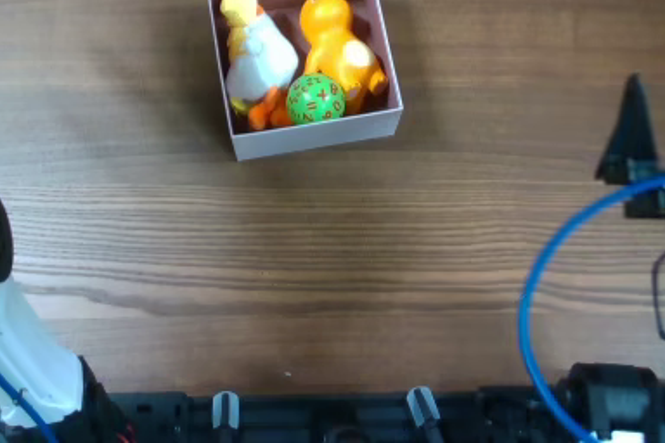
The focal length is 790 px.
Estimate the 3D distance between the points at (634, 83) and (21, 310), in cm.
48.6
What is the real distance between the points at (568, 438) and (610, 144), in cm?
31.8
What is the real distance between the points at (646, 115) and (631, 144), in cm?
2.9
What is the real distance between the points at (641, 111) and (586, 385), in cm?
28.1
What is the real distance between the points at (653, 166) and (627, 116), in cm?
6.0
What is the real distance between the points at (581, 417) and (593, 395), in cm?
3.0
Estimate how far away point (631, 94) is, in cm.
57.4
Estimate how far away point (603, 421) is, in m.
0.68
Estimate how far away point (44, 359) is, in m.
0.63
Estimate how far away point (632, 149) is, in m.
0.54
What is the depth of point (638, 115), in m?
0.55
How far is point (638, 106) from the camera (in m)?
0.56
